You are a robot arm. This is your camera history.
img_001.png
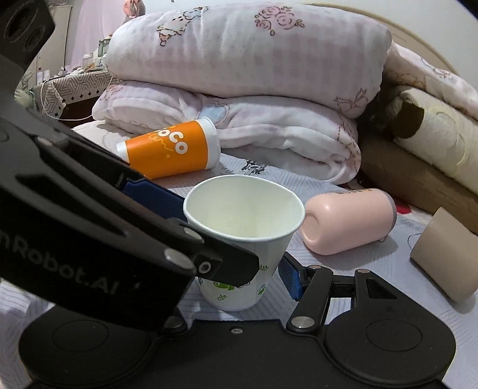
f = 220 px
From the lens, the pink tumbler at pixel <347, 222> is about 181 mm away.
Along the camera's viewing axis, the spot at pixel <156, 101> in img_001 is 384 mm out.
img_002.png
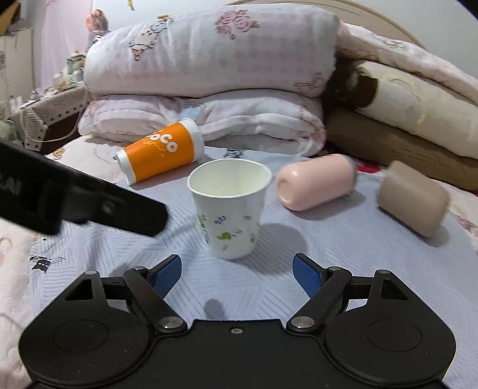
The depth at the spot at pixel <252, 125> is 393 mm.
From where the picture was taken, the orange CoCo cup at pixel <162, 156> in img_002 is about 316 mm away.
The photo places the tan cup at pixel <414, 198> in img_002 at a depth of 214 mm.
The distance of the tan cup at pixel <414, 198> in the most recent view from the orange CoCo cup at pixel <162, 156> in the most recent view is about 358 mm.
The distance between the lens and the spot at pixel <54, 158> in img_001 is 45 mm.
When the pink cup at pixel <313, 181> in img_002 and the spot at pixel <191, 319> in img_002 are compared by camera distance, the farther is the pink cup at pixel <313, 181> in img_002.
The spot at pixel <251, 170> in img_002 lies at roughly 198 mm from the camera.
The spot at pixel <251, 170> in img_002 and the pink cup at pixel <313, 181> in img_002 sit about 90 mm from each other.
